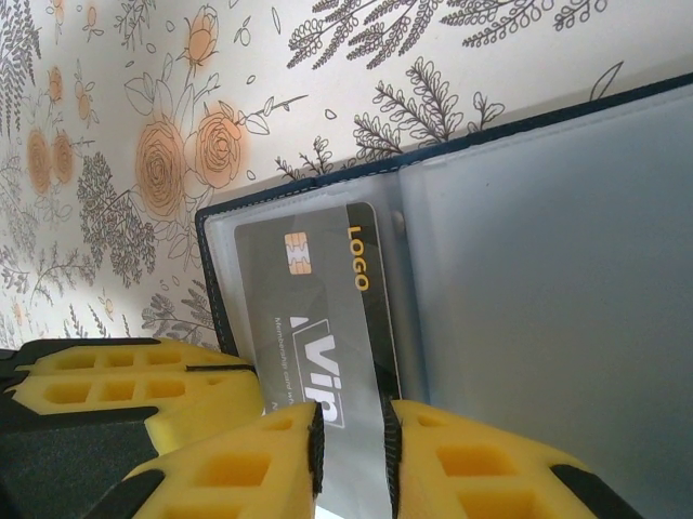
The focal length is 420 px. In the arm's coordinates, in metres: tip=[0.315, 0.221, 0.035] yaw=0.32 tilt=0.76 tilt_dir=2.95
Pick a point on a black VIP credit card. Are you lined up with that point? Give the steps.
Black VIP credit card: at (311, 265)
Going straight down, the gripper lands at: (388, 399)
Gap right in the picture ~ -0.023 m
Gap up in the picture ~ 0.033 m
Picture right, in the arm's axes = (cos(yaw), sin(yaw)) = (cos(0.32), sin(0.32)) = (0.949, 0.315)
Picture up, in the arm's axes = (-sin(yaw), cos(yaw)) = (-0.315, 0.949)
Move = gap right * picture right + gap up * picture up = -0.023 * (0.949, 0.315) + 0.033 * (-0.315, 0.949) = (-0.032, 0.024) m
Goal = tip + move = (0.315, 0.221) + (-0.032, 0.024) = (0.283, 0.245) m
Length of the move = sqrt((-0.032)**2 + 0.024**2) = 0.040 m
Lined up (within 0.02 m)? 0.040 >= 0.02, so no
